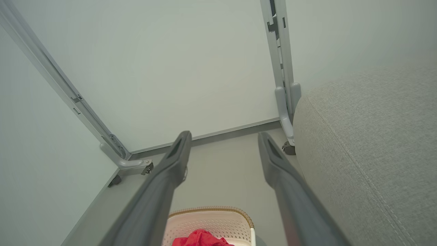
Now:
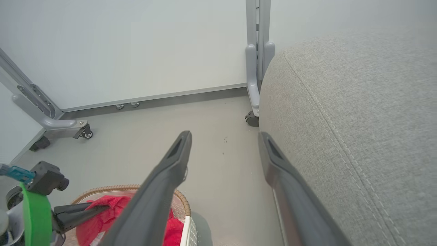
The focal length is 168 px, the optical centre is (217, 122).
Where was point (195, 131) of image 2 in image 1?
[239, 163]
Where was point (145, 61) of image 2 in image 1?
[195, 109]
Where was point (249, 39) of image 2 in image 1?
[276, 81]
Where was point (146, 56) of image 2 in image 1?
[195, 105]
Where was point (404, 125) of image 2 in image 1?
[393, 145]
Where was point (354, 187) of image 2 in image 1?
[365, 189]
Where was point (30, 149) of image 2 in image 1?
[108, 185]
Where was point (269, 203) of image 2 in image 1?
hidden
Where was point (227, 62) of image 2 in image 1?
[261, 102]
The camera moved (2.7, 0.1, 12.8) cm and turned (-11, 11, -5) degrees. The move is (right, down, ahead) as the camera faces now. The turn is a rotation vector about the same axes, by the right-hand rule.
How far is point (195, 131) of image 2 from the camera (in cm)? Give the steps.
In image 1: (239, 163)
Lens distortion: small
Without the rotation = (239, 163) rotated by (11, -11, 5) degrees = (204, 130)
Shift in x = 204 - 195 = 9 px, too small to triangulate
Depth by eye ≈ 67.4 cm
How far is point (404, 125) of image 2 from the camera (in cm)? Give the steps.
In image 1: (393, 145)
Lens distortion: too large to triangulate
Depth by eye ≈ 15.0 cm
